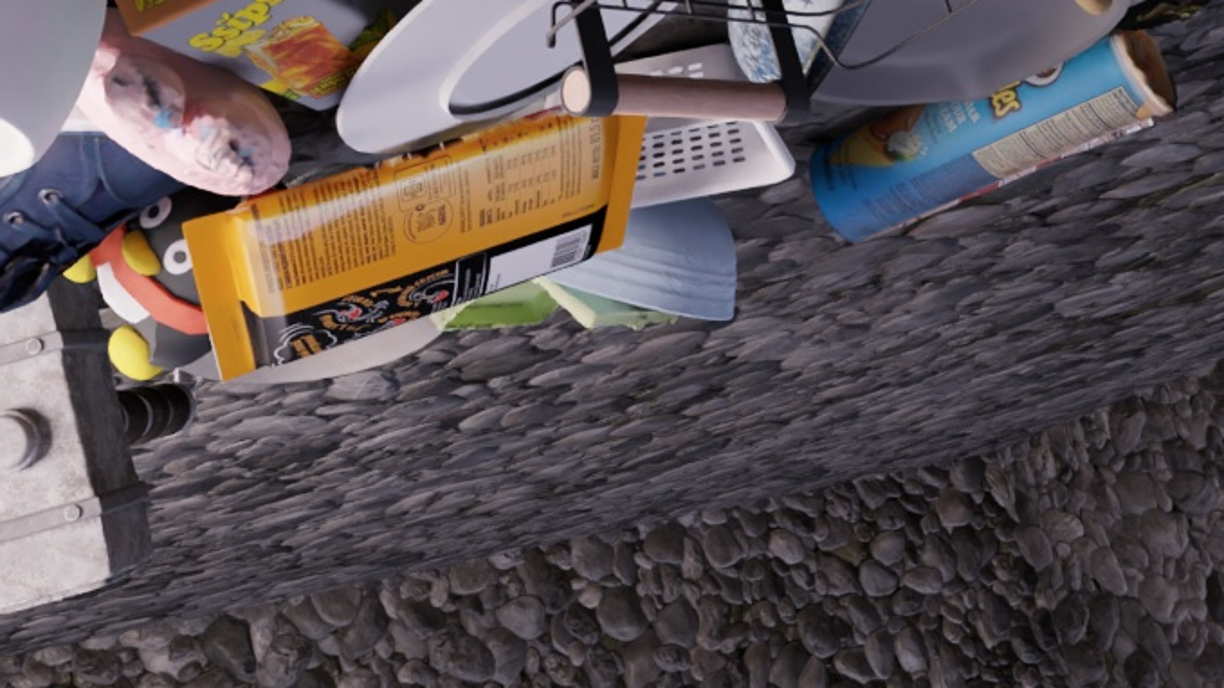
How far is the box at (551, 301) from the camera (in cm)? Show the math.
Edge pixels: (440, 318), (671, 316)
Real size ≈ 15.5 cm
Apparent size = √((671 − 440)² + (318 − 316)²) = 231 px
Focal length ≈ 1650 px
Depth = focal length × real size / apparent size = 1650 × 15.5 / 231 = 110.7 cm
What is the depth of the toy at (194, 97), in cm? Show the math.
Edge pixels: (91, 64), (288, 171)
Real size ≈ 8.9 cm
Apparent size = √((288 − 91)² + (171 − 64)²) = 224 px
Depth = focal length × real size / apparent size = 1650 × 8.9 / 224 = 65.6 cm
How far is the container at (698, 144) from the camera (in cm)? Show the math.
Edge pixels: (634, 191), (795, 163)
Real size ≈ 8.6 cm
Apparent size = √((795 − 634)² + (191 − 163)²) = 163 px
Depth = focal length × real size / apparent size = 1650 × 8.6 / 163 = 87.1 cm
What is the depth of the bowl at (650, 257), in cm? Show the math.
Edge pixels: (544, 282), (736, 282)
Real size ≈ 11.5 cm
Apparent size = 736 − 544 = 192 px
Depth = focal length × real size / apparent size = 1650 × 11.5 / 192 = 98.8 cm
